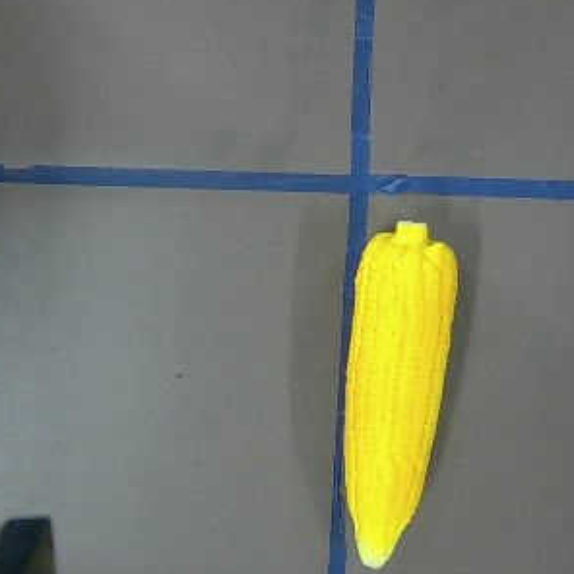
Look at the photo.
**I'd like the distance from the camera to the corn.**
44.3 centimeters.

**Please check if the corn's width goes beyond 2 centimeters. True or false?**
True.

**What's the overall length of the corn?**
18.7 centimeters.

